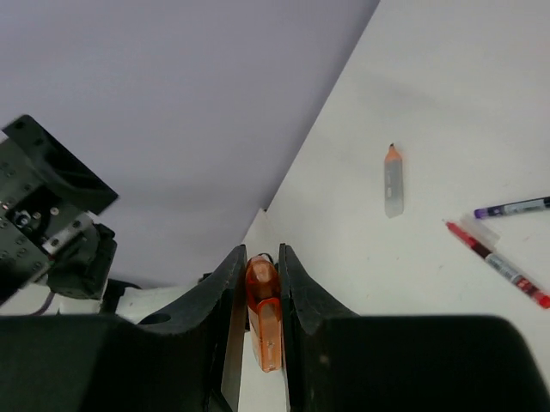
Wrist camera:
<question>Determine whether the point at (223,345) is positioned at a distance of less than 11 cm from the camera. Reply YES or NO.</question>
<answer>YES</answer>
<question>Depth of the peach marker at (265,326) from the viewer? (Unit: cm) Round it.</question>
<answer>~14 cm</answer>
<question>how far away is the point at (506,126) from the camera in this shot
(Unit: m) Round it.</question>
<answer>~0.33 m</answer>
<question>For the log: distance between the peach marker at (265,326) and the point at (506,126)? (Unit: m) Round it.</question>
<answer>~0.32 m</answer>
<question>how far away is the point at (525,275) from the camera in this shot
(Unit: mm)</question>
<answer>~273 mm</answer>
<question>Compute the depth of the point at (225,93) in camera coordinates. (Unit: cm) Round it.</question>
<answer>~64 cm</answer>
